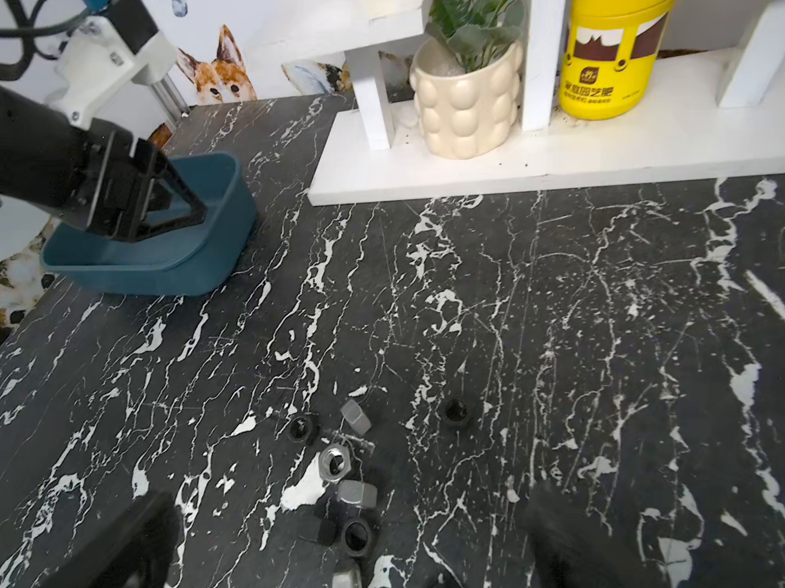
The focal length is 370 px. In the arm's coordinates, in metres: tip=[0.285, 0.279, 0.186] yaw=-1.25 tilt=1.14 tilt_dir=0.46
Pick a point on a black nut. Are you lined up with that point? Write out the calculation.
Black nut: at (355, 537)
Going straight down, the gripper lands at: (439, 563)
Error right in the image ≈ -0.052 m
Error up in the image ≈ 0.014 m
Image right, in the arm's axes = (cos(yaw), sin(yaw)) = (cos(-1.25), sin(-1.25)) = (0.315, -0.949)
Image up, in the arm's axes = (-sin(yaw), cos(yaw)) = (0.949, 0.315)
Move = error right × image right + error up × image up = -0.052 × (0.315, -0.949) + 0.014 × (0.949, 0.315) = (-0.003, 0.054) m
New position = tip + move = (0.285, 0.279) + (-0.003, 0.054) = (0.282, 0.333) m
Length of the move = √((-0.003)² + 0.054²) = 0.054 m
Lined up (within 0.02 m)? 0.054 ≥ 0.02, so no
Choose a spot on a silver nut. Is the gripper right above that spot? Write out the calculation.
Silver nut: at (355, 493)
Going straight down, the gripper lands at: (439, 563)
Error right in the image ≈ -0.046 m
Error up in the image ≈ 0.034 m
Image right, in the arm's axes = (cos(yaw), sin(yaw)) = (cos(-1.25), sin(-1.25)) = (0.315, -0.949)
Image up, in the arm's axes = (-sin(yaw), cos(yaw)) = (0.949, 0.315)
Move = error right × image right + error up × image up = -0.046 × (0.315, -0.949) + 0.034 × (0.949, 0.315) = (0.018, 0.054) m
New position = tip + move = (0.285, 0.279) + (0.018, 0.054) = (0.303, 0.333) m
Length of the move = √(0.018² + 0.054²) = 0.057 m
Lined up (within 0.02 m)? 0.057 ≥ 0.02, so no
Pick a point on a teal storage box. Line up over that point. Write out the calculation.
Teal storage box: at (185, 261)
Going straight down, the gripper lands at: (439, 563)
Error right in the image ≈ -0.207 m
Error up in the image ≈ 0.229 m
Image right, in the arm's axes = (cos(yaw), sin(yaw)) = (cos(-1.25), sin(-1.25)) = (0.315, -0.949)
Image up, in the arm's axes = (-sin(yaw), cos(yaw)) = (0.949, 0.315)
Move = error right × image right + error up × image up = -0.207 × (0.315, -0.949) + 0.229 × (0.949, 0.315) = (0.152, 0.269) m
New position = tip + move = (0.285, 0.279) + (0.152, 0.269) = (0.437, 0.548) m
Length of the move = √(0.152² + 0.269²) = 0.309 m
Already lined up (within 0.02 m)? 0.309 ≥ 0.02, so no
